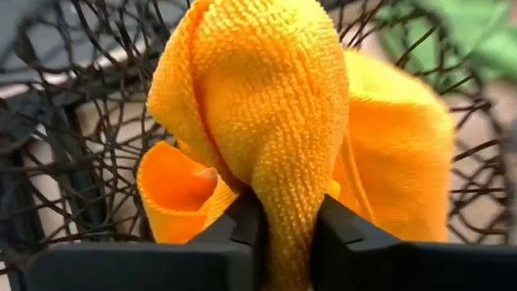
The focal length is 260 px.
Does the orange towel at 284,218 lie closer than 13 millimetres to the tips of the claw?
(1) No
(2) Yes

1

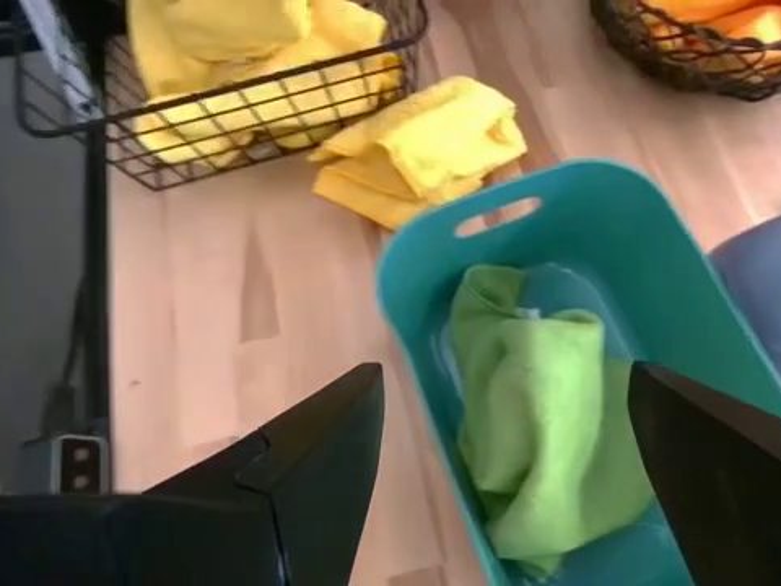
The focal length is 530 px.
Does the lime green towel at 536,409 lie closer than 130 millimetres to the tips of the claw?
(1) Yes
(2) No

2

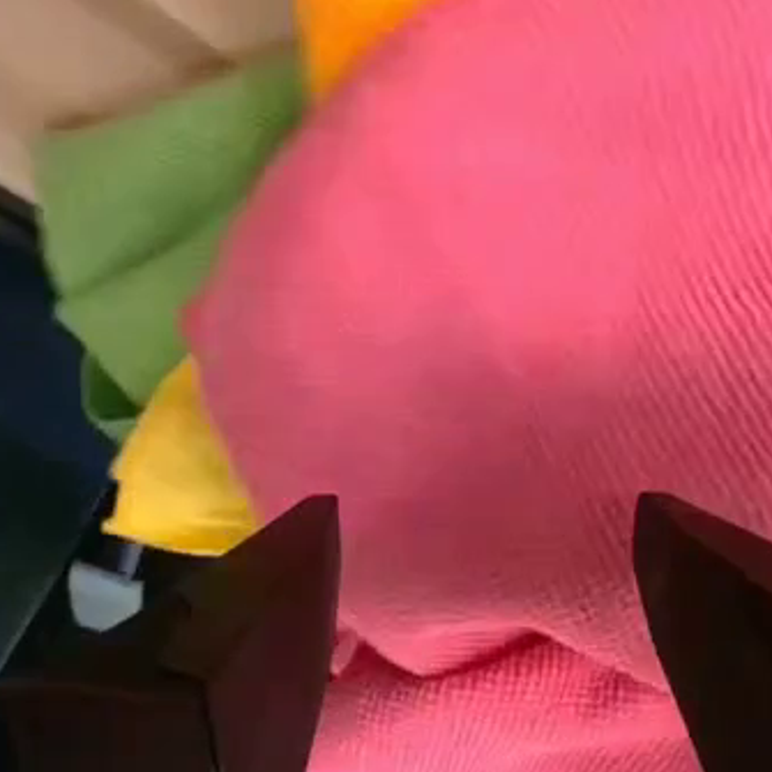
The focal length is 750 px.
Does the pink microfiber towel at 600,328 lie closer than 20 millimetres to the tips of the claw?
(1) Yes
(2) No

2

